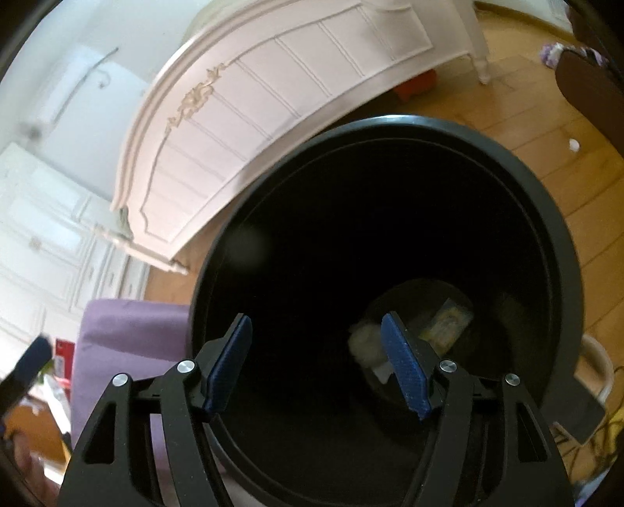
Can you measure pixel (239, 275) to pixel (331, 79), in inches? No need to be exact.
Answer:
About 29 inches apart.
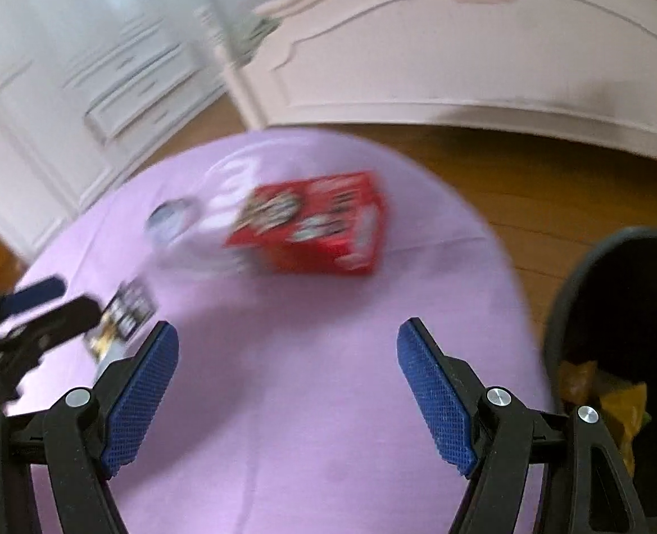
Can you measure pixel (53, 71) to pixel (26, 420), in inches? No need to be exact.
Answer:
About 89 inches apart.
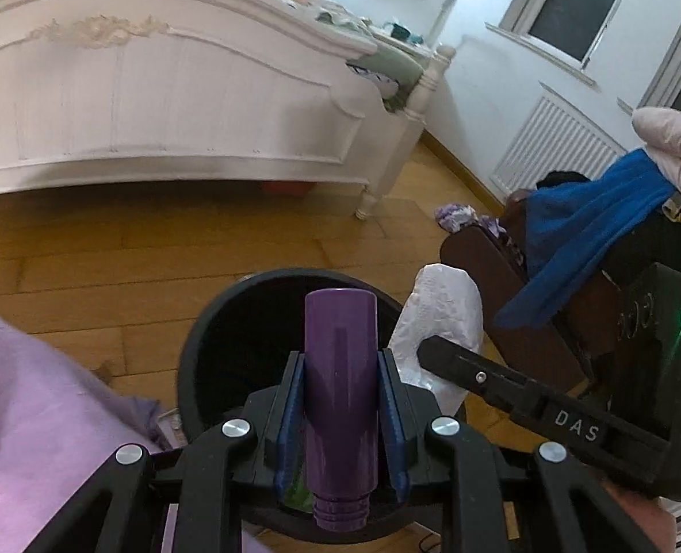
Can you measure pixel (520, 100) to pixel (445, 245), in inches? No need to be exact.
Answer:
About 41 inches apart.
